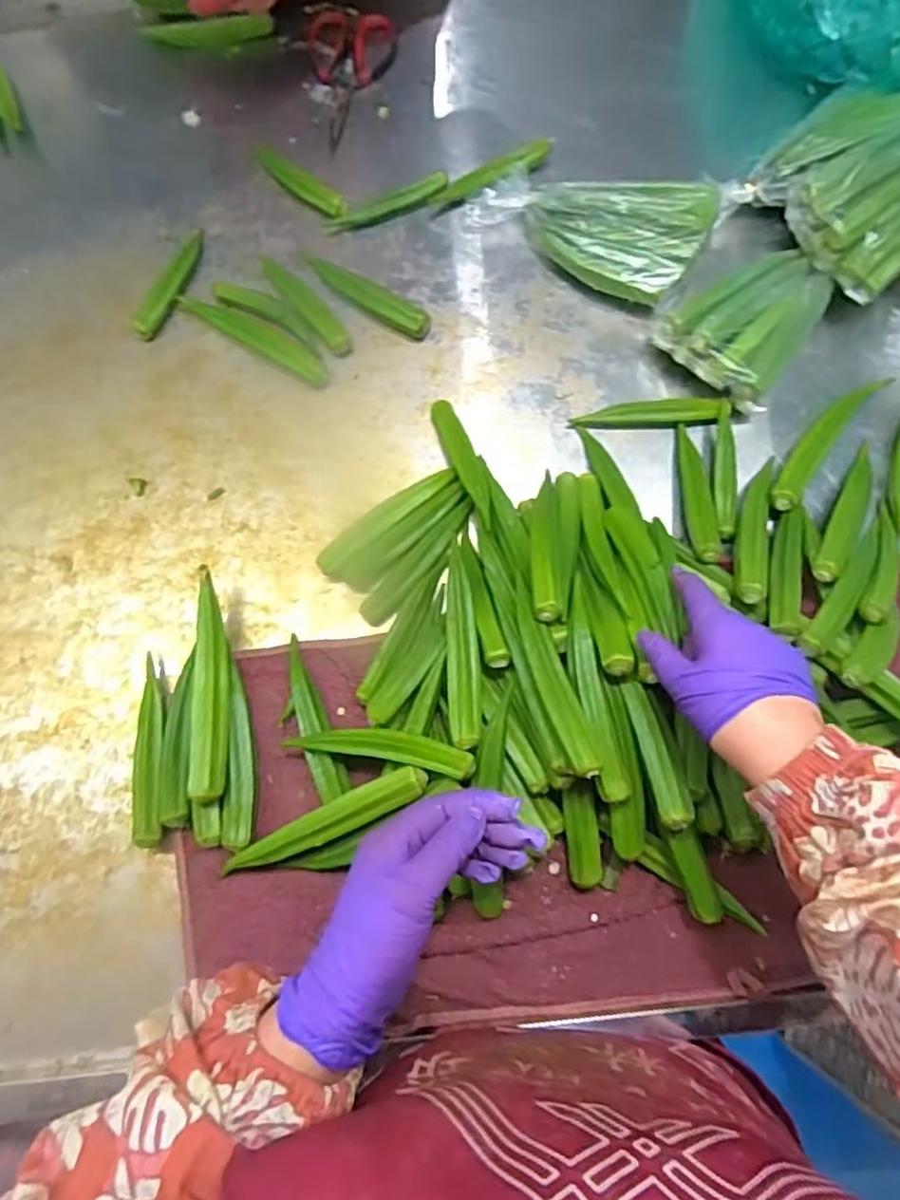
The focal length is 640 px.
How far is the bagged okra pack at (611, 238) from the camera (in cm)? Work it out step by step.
Endpoints: (524, 215), (720, 215)
Actual size ≈ 18.0 cm
Size in the image = 720 − 524 = 196 px
Distance from the camera = focal length × actual size / size in the image = 640 × 18.0 / 196 = 58.8 cm
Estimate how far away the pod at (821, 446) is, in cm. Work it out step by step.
Endpoints: (875, 381), (778, 511)
Actual size ≈ 13.5 cm
Size in the image = √((875 − 778)² + (511 − 381)²) = 162 px
Distance from the camera = focal length × actual size / size in the image = 640 × 13.5 / 162 = 53.3 cm
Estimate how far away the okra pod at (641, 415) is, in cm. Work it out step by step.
Endpoints: (568, 423), (731, 407)
Actual size ≈ 14.0 cm
Size in the image = √((731 − 568)² + (423 − 407)²) = 164 px
Distance from the camera = focal length × actual size / size in the image = 640 × 14.0 / 164 = 54.6 cm
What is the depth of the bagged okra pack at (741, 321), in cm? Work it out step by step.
Endpoints: (798, 250), (700, 381)
Actual size ≈ 14.2 cm
Size in the image = √((798 − 700)² + (381 − 250)²) = 164 px
Distance from the camera = focal length × actual size / size in the image = 640 × 14.2 / 164 = 55.4 cm
